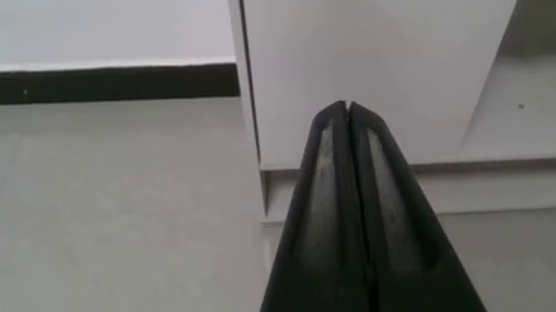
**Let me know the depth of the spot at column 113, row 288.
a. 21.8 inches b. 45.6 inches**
a

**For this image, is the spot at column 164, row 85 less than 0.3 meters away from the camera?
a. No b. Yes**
a

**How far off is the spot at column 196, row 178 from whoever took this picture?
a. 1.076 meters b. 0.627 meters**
b

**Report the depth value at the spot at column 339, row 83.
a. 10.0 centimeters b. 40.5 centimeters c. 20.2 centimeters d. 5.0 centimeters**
b

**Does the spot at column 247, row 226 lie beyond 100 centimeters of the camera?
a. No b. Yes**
a

